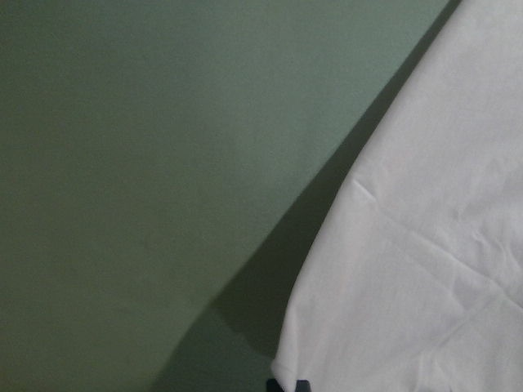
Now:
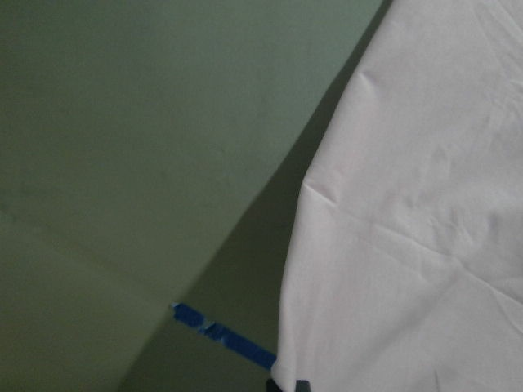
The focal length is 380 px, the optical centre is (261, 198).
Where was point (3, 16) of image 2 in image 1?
out of view
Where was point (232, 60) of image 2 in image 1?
[164, 140]
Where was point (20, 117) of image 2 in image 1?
out of view
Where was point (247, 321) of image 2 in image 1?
out of view
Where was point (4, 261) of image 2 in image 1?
out of view
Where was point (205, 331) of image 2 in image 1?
out of view
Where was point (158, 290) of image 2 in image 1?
out of view
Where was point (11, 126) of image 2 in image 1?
out of view
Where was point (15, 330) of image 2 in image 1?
out of view
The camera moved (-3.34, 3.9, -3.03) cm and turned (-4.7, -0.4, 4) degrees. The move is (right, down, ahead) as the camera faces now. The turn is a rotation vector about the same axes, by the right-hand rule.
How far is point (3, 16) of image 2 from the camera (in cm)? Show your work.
Same point in image 1: out of view, so can't triangulate
Depth ≈ 20.5 cm
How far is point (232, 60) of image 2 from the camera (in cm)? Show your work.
Same point in image 1: (164, 140)
Lens distortion: small
With the camera's turn undone = (164, 140) rotated by (4.7, 0.4, -4) degrees = (160, 115)
Parallax in x = 160 - 232 = -72 px
Pixels from centre = 160 - 261 = -101 px
Depth = (focal length * move right - pixels from centre * move ahead) / parallax = (380 * (-3.34) - (-101) * (-3.03)) / (-72) = (-1269.2 - 306.03) / (-72) = -1575.23 / (-72) = 21.9 cm
